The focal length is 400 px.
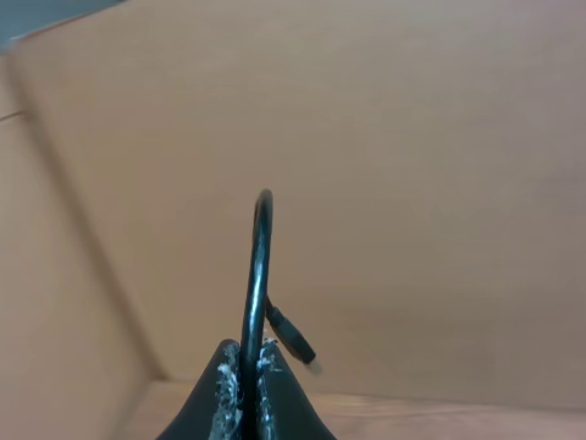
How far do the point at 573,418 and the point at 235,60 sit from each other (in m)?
0.770

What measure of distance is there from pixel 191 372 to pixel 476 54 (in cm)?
81.6

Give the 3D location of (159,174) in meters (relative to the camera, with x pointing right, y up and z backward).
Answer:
(-0.224, 0.076, -0.645)

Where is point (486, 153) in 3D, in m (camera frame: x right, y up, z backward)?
(0.234, 0.081, -0.506)

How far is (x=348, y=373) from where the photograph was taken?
2.489ft

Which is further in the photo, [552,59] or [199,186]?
[199,186]

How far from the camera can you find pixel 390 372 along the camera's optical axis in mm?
732

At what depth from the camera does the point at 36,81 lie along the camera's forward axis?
0.614 meters

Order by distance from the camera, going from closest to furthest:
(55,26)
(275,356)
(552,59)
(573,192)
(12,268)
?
(275,356) < (552,59) < (573,192) < (55,26) < (12,268)

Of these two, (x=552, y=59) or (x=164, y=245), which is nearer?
(x=552, y=59)

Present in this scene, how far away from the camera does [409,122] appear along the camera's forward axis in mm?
508

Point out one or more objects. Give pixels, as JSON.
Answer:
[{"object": "pinched cable", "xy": [258, 262]}, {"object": "small plug", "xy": [292, 341]}]

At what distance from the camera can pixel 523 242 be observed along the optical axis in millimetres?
553

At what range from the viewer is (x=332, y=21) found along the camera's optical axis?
1.542ft

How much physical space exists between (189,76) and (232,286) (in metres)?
0.372

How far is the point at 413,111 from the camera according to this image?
1.640ft

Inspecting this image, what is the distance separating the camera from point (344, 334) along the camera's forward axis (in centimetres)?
71.2

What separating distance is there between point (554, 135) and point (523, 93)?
2.47 inches
